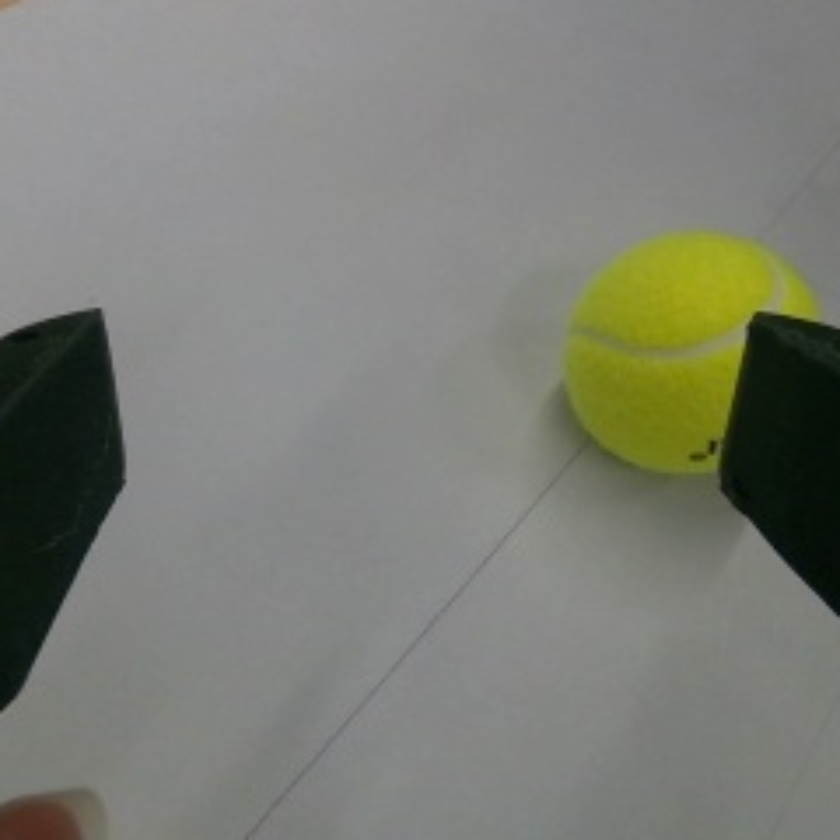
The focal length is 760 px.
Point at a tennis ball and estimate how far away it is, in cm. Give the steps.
Pixel: (670, 302)
Edge pixels: (606, 445), (741, 240)
Apparent size = sqrt((741 - 606)^2 + (445 - 240)^2) = 245 px
Real size ≈ 6.3 cm
Depth = focal length * real size / apparent size = 760 * 6.3 / 245 = 19.5 cm
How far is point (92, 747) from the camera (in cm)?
17.3
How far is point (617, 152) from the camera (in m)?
0.309
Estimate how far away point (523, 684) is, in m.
0.191
